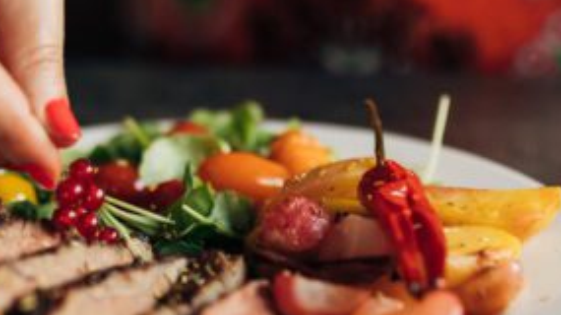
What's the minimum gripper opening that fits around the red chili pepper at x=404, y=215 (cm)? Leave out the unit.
1.8
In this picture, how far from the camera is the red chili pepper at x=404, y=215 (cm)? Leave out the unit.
67.2
